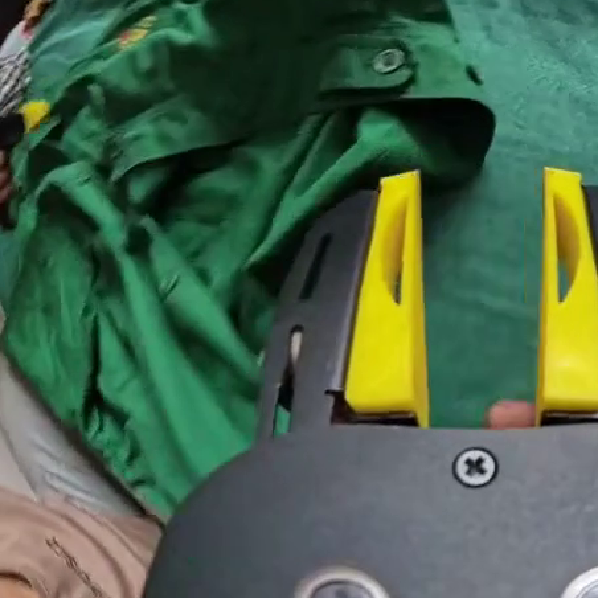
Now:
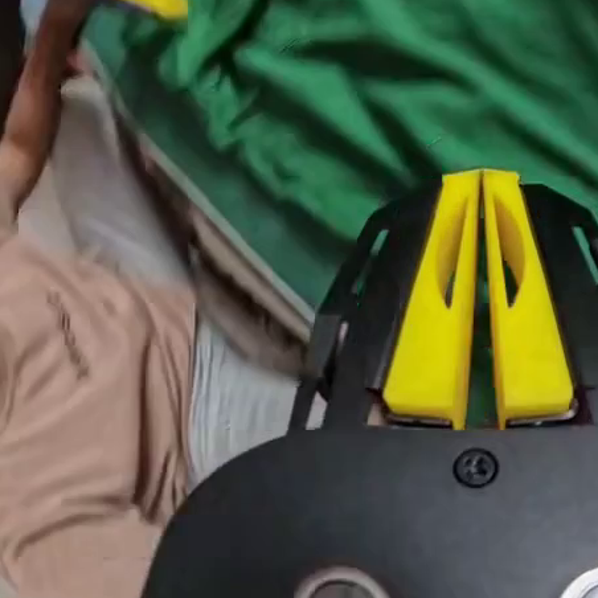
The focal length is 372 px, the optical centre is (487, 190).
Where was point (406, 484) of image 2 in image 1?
on the gripper
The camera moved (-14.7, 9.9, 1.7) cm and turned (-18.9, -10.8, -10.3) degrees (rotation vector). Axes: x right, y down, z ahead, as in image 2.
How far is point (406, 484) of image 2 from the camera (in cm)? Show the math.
Match in image 1: it moves with the camera, so can't triangulate
Depth by eye ≈ 4.3 cm
